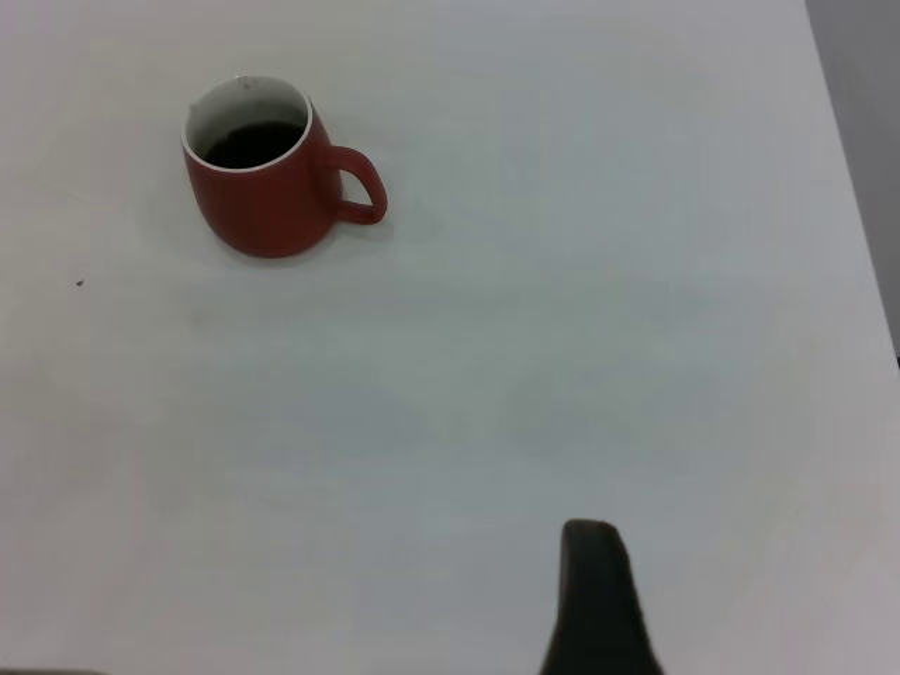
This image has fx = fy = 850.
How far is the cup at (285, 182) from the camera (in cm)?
53.4
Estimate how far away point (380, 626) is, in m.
0.46
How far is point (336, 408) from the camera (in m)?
0.52
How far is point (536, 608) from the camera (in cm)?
46.2
